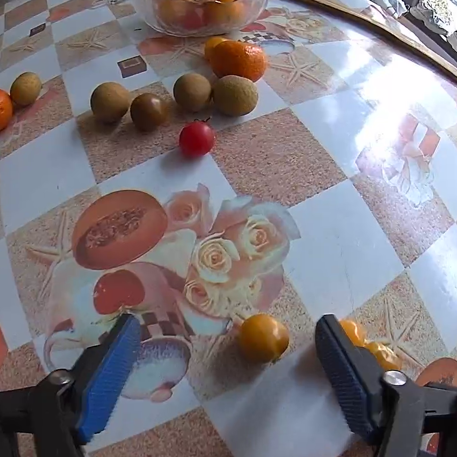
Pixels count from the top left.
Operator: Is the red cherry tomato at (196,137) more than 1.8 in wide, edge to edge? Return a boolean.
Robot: False
